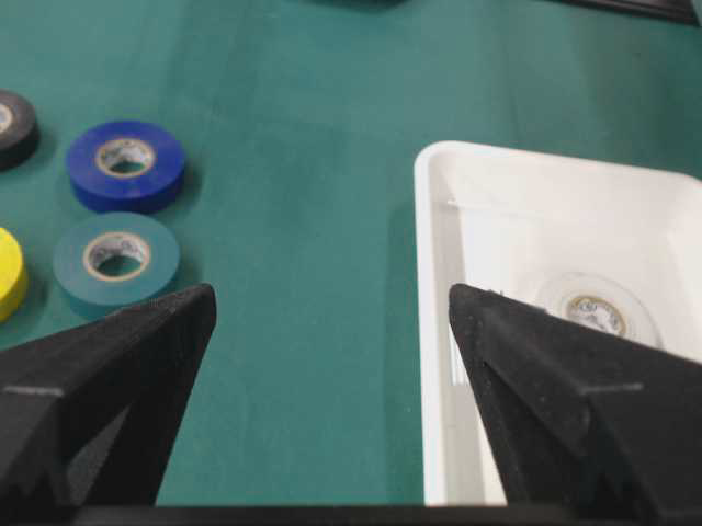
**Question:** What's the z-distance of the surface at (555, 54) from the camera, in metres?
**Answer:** 0.654 m

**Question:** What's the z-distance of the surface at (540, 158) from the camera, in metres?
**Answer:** 0.481 m

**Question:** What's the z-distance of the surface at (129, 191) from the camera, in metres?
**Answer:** 0.441 m

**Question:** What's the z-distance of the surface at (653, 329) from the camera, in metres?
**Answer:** 0.443 m

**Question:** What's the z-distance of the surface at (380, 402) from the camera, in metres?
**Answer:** 0.395 m

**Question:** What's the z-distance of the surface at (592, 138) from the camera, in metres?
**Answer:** 0.579 m

